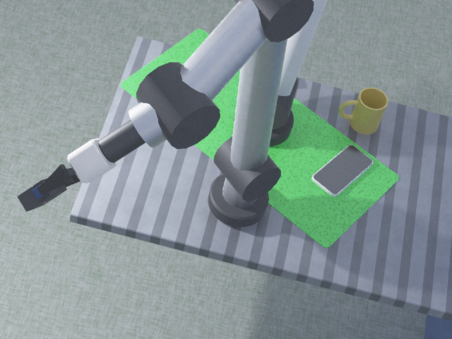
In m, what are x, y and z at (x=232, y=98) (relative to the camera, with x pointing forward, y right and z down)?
(2.321, 0.014, -0.160)

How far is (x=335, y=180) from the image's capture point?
2213 mm

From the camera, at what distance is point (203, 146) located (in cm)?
222.5

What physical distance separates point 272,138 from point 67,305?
803 mm

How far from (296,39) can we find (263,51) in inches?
13.05

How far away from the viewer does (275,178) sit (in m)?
2.04

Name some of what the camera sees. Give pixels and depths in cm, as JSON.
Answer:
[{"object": "mug", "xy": [366, 110], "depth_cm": 226.0}]

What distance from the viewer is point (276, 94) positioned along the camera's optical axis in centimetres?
182.8

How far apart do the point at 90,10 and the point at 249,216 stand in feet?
4.83

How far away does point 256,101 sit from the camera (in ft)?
5.95

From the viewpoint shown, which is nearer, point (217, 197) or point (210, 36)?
point (210, 36)

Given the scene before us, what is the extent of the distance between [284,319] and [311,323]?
75mm

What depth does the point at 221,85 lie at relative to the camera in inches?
63.82

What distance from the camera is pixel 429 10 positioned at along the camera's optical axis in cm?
358.3

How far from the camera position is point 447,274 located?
212.1 cm

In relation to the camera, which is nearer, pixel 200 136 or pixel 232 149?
pixel 200 136

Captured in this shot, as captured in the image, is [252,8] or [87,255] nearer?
[252,8]

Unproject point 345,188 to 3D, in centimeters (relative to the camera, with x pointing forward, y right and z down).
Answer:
(220.6, 25.5, 4.0)
